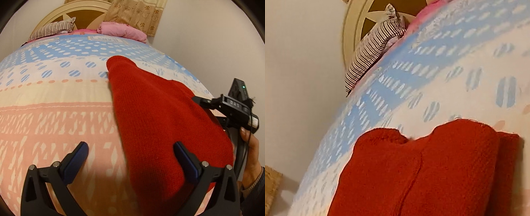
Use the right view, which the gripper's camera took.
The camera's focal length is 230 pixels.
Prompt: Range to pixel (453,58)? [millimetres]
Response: ~353 mm

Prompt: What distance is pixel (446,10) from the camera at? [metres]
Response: ~0.836 m

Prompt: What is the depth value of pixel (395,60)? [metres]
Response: ~0.821 m

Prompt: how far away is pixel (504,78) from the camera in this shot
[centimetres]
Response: ~19.4 cm

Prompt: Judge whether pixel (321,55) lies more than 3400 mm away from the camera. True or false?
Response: false

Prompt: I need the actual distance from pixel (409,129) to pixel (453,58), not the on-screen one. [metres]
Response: ~0.144 m

